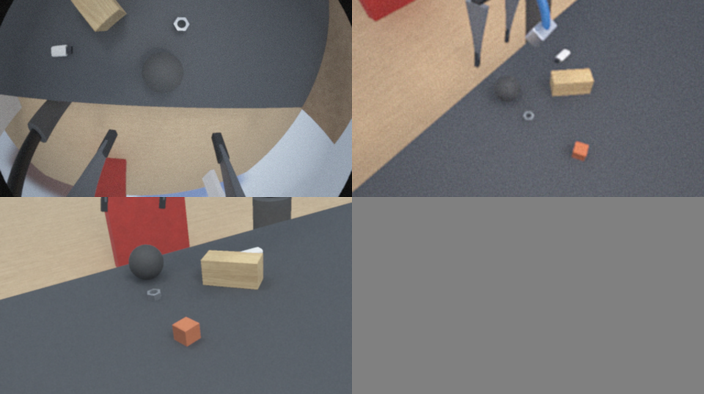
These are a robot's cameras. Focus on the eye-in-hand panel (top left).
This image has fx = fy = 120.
The nut seen at (185, 22) lies at roughly 14.3 centimetres from the camera.
The z-distance from the camera to the spot at (62, 76) is 14.2 centimetres.
Judging by eye, the block seen at (100, 12) is 8.5 centimetres from the camera.
Taking depth into account, the block seen at (100, 12) and the plug seen at (61, 50) are 10.7 centimetres apart.
From the viewpoint of this photo, the plug seen at (61, 50) is 11.3 centimetres away.
From where the picture was taken, the spot at (143, 162) is about 153.5 centimetres away.
